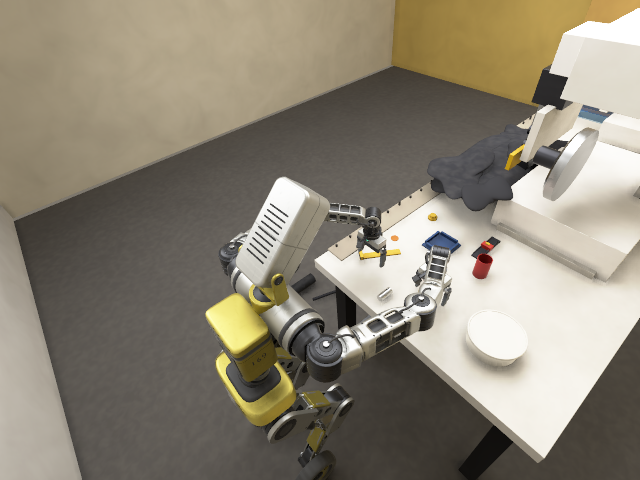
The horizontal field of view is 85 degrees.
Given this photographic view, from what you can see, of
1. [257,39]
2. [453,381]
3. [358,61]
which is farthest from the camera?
[358,61]

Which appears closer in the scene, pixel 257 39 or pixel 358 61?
pixel 257 39

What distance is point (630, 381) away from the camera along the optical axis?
70.69 inches

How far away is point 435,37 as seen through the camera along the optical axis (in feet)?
14.80

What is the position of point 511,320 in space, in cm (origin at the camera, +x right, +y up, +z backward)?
(64.4, -27.1, -118.2)

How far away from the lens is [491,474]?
61.33 inches

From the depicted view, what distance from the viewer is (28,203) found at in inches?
125.94

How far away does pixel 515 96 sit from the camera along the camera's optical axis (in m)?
4.11

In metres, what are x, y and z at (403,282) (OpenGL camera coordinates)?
(0.336, -0.171, -1.414)

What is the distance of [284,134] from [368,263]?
2831 mm

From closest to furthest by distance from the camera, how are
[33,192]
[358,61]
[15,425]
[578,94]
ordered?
1. [578,94]
2. [15,425]
3. [33,192]
4. [358,61]

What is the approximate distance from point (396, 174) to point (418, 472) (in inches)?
92.71

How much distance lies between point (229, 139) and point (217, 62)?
775 millimetres

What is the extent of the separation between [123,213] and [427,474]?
299.7 centimetres

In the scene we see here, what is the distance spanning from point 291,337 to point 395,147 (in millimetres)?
3084

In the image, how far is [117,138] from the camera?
339.4 centimetres

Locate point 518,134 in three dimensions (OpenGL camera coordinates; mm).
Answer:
(1163, 618, -2058)

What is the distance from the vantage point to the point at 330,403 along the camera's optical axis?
4.206 feet

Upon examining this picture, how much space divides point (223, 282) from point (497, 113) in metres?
3.50

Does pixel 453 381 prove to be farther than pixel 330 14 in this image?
No

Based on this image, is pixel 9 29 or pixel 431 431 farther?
pixel 9 29

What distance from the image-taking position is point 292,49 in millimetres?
4096

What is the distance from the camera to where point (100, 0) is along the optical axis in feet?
9.20
